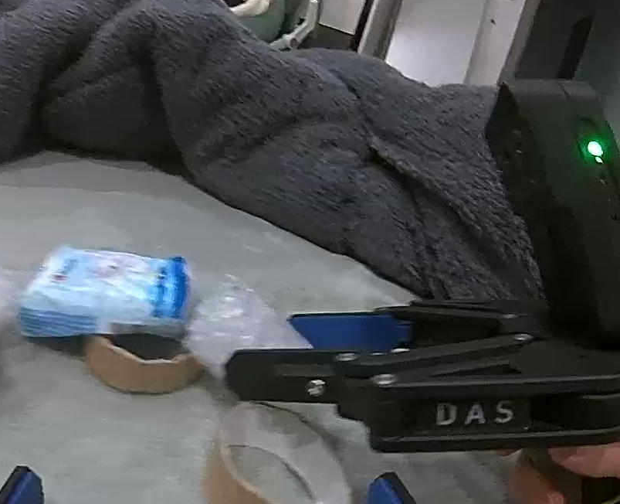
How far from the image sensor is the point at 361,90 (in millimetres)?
370

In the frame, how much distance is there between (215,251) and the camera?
0.971 ft

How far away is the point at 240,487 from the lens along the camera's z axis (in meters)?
0.126

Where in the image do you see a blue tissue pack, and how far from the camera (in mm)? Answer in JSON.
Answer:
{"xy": [106, 292], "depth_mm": 174}

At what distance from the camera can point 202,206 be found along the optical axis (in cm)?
35.5

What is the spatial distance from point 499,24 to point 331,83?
2308 millimetres

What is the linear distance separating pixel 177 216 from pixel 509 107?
244mm

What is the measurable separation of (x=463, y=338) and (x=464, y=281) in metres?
0.105

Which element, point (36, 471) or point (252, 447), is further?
point (252, 447)

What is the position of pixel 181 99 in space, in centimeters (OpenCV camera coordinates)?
(-9.1, -11.9, 34.1)

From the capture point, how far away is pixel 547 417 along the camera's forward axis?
10.9 centimetres

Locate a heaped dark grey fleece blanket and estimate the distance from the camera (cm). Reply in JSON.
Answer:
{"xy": [129, 76], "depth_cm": 33.3}

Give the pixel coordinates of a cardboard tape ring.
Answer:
(275, 492)

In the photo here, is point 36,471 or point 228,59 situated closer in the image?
point 36,471

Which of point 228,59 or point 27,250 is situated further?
point 228,59

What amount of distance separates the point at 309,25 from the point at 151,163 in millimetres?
1612

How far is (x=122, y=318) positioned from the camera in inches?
6.62

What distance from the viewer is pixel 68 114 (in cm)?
34.2

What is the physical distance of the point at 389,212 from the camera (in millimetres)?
325

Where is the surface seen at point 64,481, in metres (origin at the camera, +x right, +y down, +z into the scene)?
(-0.078, 0.073, 0.124)
